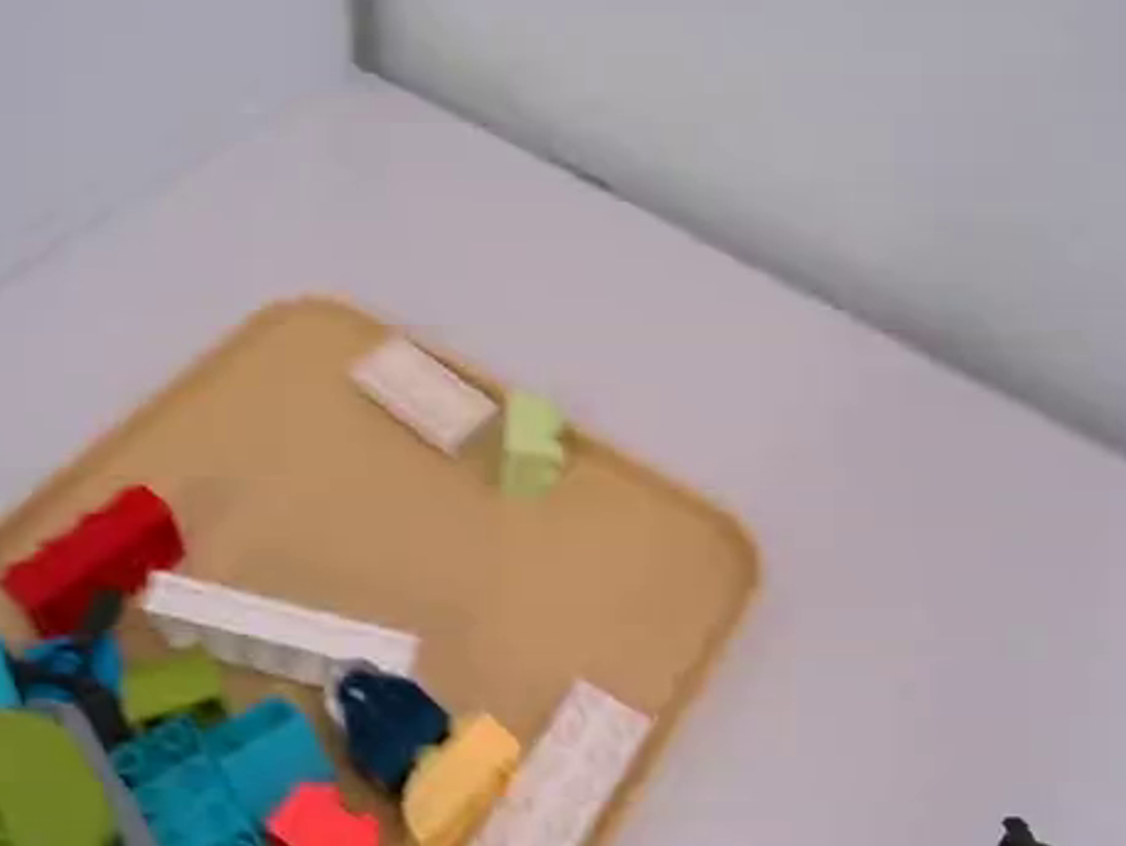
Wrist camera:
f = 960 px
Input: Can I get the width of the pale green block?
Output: 0.026 m
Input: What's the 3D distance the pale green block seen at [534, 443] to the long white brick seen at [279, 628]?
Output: 0.139 m
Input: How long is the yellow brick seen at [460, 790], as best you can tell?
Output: 0.049 m
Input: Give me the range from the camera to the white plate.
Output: 0.340 m
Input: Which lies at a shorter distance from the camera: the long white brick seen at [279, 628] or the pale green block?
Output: the long white brick
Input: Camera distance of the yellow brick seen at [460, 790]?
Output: 0.319 m
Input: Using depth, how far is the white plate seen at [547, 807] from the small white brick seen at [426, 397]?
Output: 0.196 m
